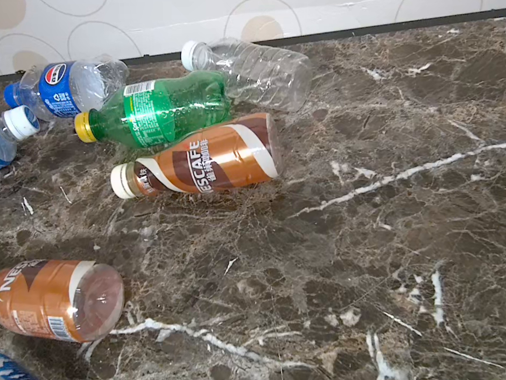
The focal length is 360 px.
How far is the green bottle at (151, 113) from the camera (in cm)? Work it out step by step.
True span ≈ 16.1 cm
Endpoints: (76, 129), (226, 98)
Apparent span = √((226 − 76)² + (129 − 98)²) = 153 px
Distance from the camera = focal length × true span ÷ apparent span = 360 × 16.1 ÷ 153 = 37.9 cm
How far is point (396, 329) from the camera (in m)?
0.281
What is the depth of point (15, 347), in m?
0.319
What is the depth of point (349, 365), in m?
0.275
